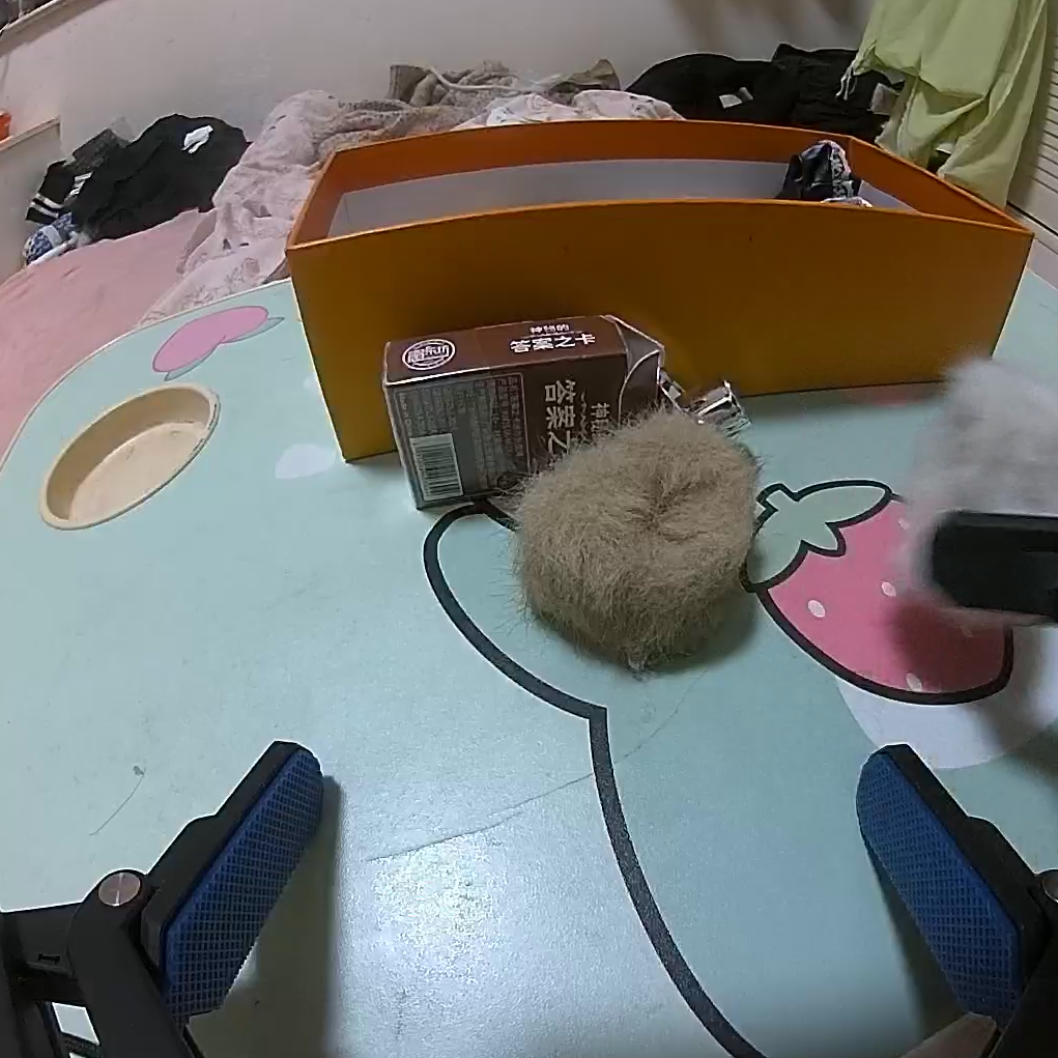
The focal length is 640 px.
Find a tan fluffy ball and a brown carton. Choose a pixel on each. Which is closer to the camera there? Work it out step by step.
Tan fluffy ball: pixel (638, 549), depth ≈ 12.0 cm
Brown carton: pixel (488, 409), depth ≈ 14.5 cm
Comparison: 12.0 < 14.5
Closer: tan fluffy ball
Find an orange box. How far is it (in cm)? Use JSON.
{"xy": [664, 290], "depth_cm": 16.3}
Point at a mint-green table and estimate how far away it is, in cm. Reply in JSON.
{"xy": [384, 705], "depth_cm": 12.8}
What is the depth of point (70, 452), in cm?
19.1
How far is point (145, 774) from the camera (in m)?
0.11
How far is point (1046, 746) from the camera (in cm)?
11.8
